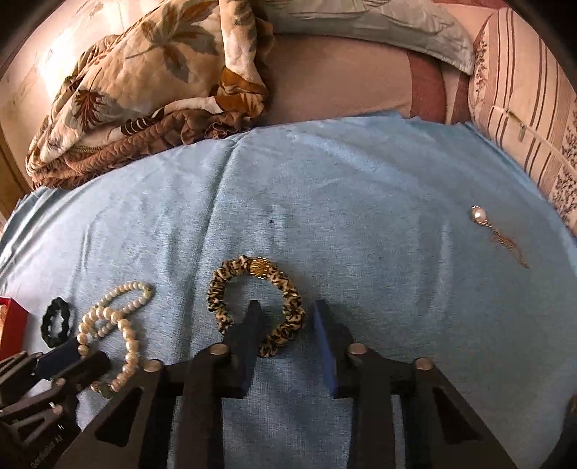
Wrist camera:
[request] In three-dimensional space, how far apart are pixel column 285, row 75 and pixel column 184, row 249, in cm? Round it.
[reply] Roughly 29 cm
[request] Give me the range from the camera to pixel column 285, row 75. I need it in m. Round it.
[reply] Roughly 0.26 m
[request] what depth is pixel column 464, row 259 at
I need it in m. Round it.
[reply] Roughly 0.12 m
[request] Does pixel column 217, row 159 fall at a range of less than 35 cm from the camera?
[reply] Yes
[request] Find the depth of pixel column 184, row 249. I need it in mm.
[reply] Roughly 159 mm
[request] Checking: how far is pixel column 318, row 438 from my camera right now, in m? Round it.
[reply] Roughly 0.08 m
